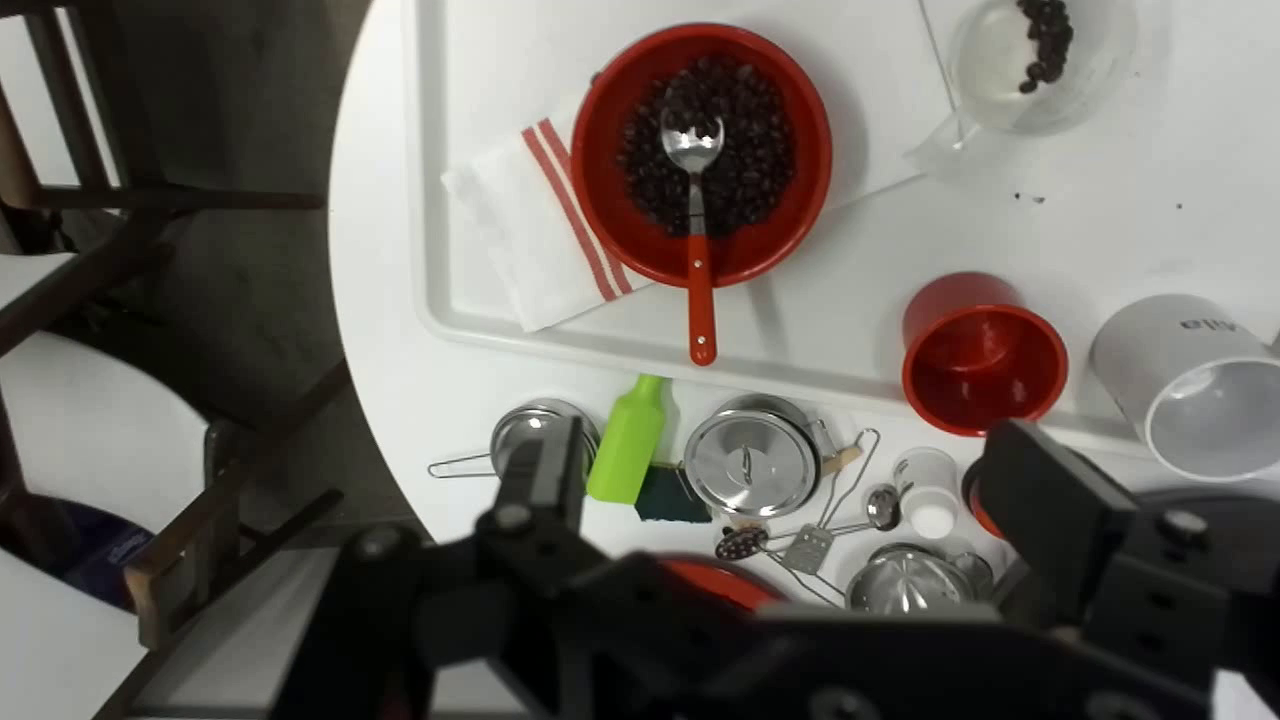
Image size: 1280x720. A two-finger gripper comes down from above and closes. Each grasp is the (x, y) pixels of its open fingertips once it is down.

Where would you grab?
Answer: [[899, 528], [961, 462]]

